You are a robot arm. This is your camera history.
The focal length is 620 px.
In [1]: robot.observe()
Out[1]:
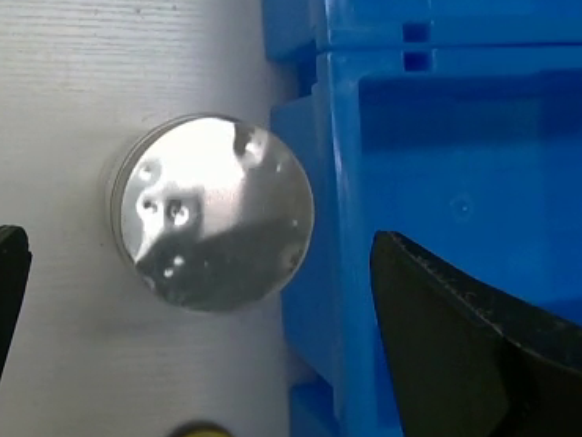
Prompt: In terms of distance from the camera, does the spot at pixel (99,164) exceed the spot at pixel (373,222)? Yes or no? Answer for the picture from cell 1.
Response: No.

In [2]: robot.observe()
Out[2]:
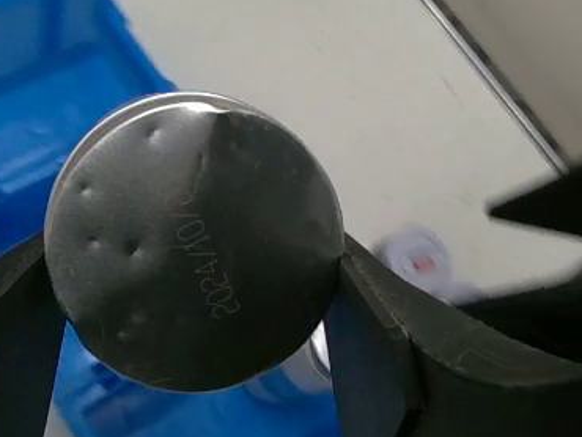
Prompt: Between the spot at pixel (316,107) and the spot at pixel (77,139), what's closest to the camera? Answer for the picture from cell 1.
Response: The spot at pixel (316,107), I think.

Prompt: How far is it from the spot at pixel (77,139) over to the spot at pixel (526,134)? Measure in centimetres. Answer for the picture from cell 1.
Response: About 25.8 centimeters apart.

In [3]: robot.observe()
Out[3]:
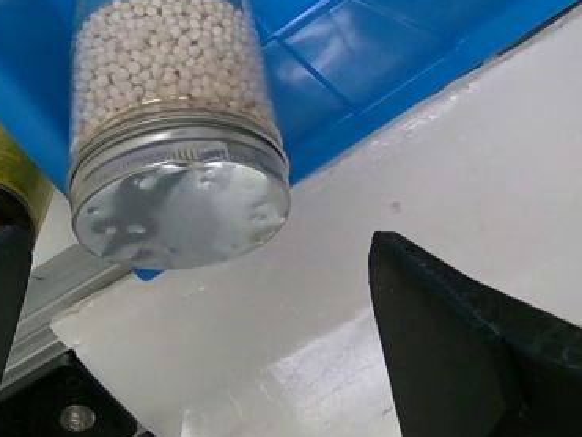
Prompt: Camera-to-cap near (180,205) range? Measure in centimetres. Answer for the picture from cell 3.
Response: I'd say 15.4 centimeters.

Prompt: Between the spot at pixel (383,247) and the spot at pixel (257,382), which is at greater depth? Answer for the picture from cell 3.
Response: That's the spot at pixel (257,382).

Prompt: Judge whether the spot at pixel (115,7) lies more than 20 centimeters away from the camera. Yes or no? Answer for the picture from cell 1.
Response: Yes.

